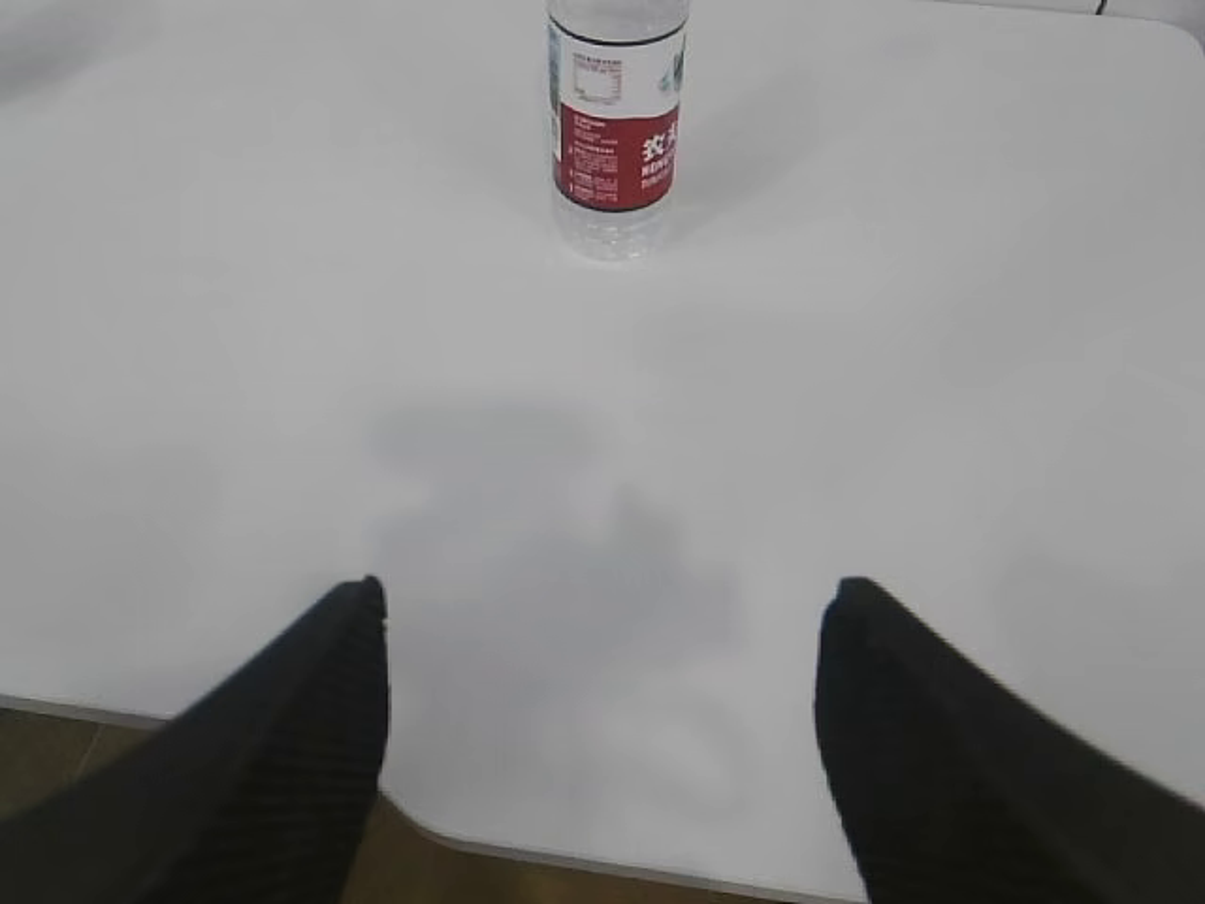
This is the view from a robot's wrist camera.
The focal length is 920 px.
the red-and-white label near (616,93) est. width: 2.4 inches
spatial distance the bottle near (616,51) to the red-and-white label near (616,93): 0.8 inches
